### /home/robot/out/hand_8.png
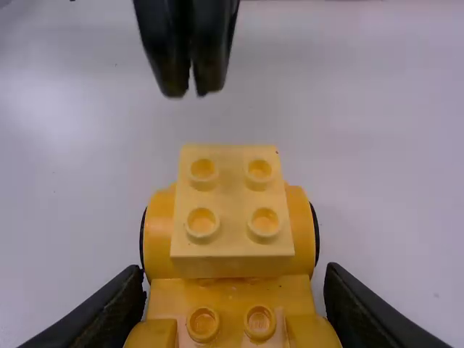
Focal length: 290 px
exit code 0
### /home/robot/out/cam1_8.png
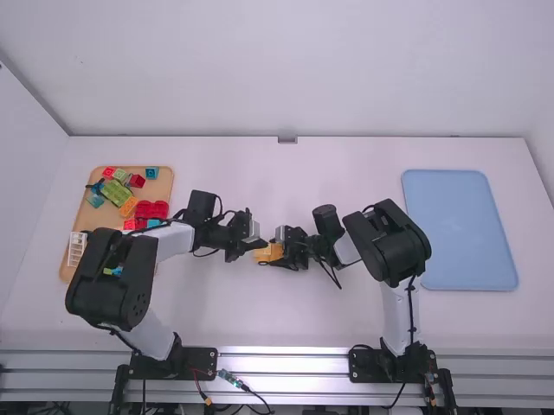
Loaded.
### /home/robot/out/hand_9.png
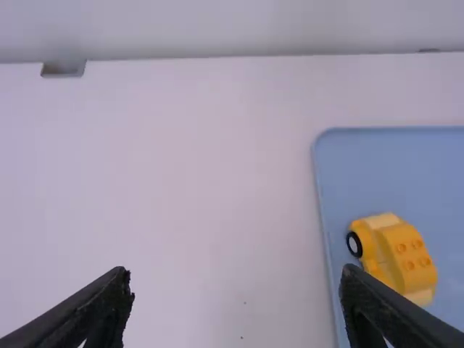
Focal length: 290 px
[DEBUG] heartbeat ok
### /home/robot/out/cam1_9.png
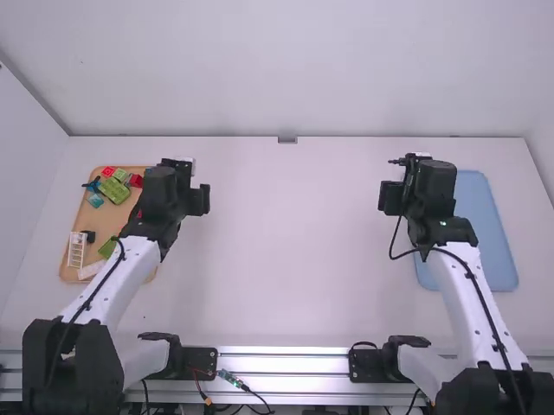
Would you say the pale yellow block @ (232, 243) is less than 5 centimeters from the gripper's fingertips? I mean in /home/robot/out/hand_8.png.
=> Yes
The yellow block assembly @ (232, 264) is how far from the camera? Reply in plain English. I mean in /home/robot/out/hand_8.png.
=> 7.9 centimeters from the camera.
